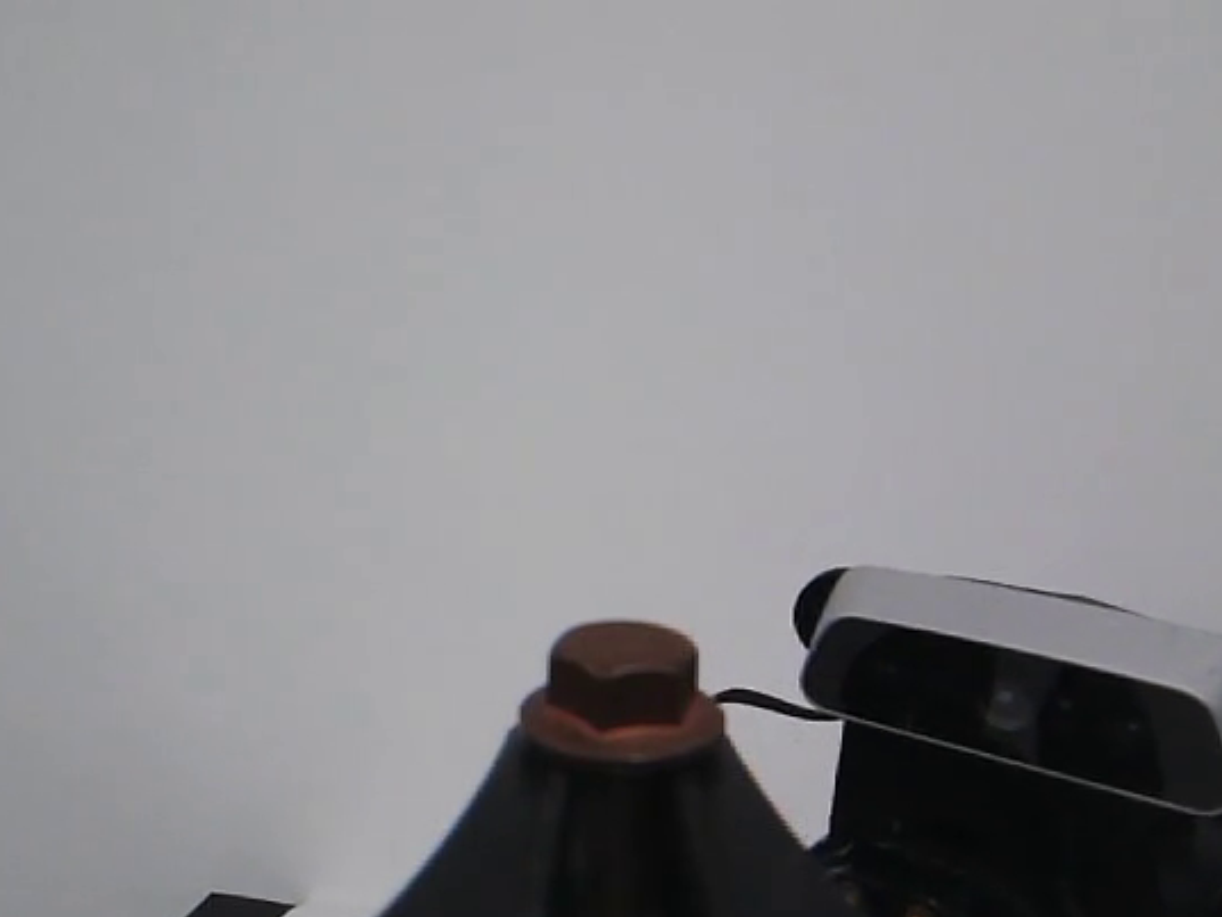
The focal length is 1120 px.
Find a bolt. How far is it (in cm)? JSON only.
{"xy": [622, 683], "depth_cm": 10.6}
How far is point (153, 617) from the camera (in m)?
0.749
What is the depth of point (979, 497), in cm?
60.7
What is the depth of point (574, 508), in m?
0.663
